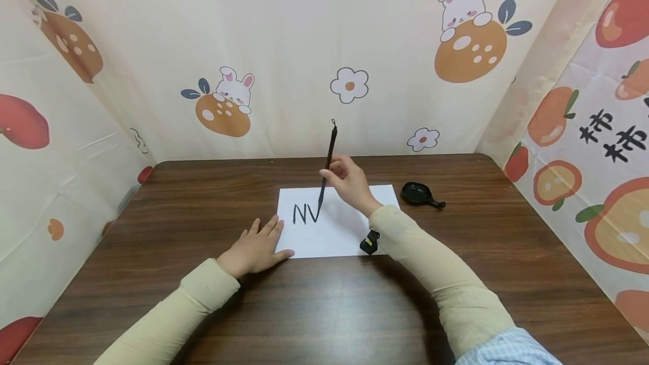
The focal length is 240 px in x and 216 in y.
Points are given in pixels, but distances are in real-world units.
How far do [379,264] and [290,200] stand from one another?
26.4 centimetres

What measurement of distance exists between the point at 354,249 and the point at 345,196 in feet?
0.458

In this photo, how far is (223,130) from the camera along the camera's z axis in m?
0.618

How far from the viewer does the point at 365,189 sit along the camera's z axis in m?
0.445

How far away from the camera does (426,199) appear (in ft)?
1.896

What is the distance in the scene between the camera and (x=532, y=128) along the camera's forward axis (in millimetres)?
547

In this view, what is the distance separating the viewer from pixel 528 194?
1.915 feet

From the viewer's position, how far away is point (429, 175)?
0.644 meters

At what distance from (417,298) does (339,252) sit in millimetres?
170

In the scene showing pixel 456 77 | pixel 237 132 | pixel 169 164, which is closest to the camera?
pixel 456 77

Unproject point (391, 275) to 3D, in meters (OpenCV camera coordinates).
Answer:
(0.130, 0.198, 0.453)

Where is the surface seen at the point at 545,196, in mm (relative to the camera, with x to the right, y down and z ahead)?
(500, 34, 532)

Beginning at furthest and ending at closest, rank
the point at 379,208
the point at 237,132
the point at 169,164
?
the point at 169,164 > the point at 237,132 > the point at 379,208

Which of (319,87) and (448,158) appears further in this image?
(448,158)

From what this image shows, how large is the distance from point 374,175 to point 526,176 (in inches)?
14.41

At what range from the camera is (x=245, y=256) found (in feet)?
1.297

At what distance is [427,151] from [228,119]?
571 mm

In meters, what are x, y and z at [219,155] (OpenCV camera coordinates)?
(-0.309, -0.089, 0.696)

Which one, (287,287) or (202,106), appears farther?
(202,106)

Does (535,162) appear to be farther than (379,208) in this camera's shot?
Yes

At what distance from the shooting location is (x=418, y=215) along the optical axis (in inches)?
21.93

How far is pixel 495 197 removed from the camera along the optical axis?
1.969 ft

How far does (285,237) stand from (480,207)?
1.551ft
